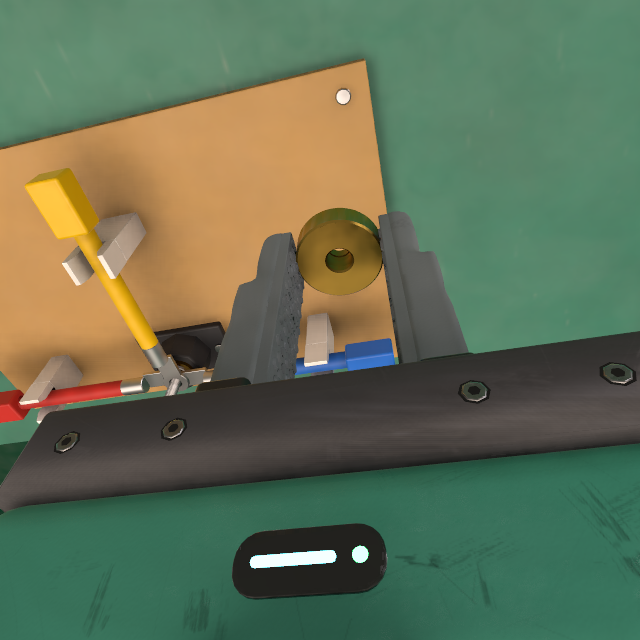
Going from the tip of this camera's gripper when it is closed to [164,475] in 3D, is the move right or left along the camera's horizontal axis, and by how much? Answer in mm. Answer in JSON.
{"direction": "left", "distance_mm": 31}

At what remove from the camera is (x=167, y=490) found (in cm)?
7.1

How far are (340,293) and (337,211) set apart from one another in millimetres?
29

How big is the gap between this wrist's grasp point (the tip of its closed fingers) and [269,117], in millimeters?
141

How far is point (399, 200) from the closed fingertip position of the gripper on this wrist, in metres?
0.155

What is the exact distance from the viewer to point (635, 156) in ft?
0.918

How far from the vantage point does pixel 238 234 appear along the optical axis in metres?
0.310

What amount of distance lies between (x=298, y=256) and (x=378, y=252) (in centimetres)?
2.7

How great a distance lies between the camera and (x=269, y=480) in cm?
6.9

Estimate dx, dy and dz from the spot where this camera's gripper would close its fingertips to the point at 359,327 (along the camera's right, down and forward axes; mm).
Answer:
(24, 32, 196)

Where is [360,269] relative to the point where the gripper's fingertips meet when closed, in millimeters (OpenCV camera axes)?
(7, 8, -5)

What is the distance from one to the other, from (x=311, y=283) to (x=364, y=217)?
0.096ft

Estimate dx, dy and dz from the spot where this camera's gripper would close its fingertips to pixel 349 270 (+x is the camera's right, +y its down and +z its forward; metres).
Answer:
(0.003, 0.009, -0.005)

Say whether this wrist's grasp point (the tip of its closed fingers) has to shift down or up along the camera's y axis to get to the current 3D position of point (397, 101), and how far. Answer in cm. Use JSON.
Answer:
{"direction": "up", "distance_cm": 10.1}

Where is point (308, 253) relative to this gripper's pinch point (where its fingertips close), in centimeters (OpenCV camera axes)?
(-1.1, 0.3, -0.9)

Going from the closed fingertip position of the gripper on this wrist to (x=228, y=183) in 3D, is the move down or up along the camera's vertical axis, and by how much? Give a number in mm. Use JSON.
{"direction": "up", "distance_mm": 61}

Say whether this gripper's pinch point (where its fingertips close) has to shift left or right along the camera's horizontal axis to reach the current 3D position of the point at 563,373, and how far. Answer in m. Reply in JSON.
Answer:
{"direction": "right", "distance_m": 0.030}

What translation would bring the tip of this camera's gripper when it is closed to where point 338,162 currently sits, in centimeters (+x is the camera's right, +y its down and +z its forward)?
(0.4, -7.1, 11.6)

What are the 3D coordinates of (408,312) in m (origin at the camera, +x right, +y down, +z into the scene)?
(0.021, -0.002, 0.109)

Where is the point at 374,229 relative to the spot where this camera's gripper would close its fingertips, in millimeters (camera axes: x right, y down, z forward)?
(11, -5, -10)
